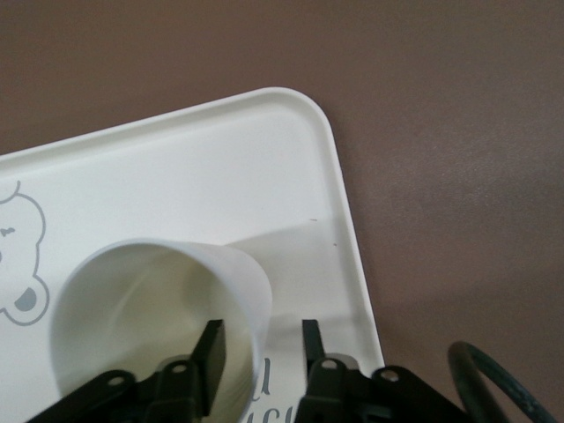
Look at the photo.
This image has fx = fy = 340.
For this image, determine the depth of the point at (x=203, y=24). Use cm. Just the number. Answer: 21
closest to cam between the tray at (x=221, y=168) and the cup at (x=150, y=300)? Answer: cup
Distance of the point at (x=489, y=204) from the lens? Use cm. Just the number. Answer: 19
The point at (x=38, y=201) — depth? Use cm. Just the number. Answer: 21
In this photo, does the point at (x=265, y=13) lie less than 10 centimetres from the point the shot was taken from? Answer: no
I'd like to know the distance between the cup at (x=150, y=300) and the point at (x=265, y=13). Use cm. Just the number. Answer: 18
